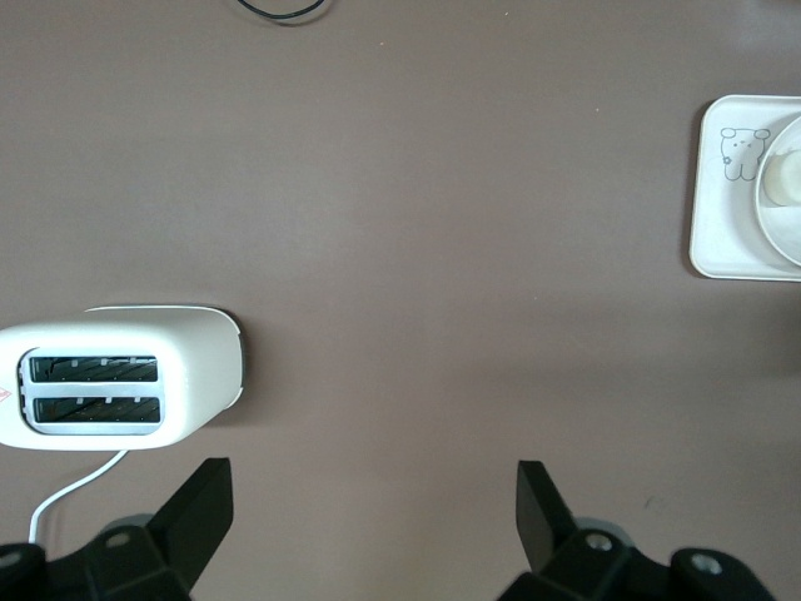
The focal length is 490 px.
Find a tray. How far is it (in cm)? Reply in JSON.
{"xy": [730, 247], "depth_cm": 60.3}
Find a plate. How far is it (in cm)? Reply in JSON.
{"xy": [780, 222], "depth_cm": 60.1}
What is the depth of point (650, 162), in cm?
59.7
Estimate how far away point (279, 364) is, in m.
0.62
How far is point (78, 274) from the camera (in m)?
0.61
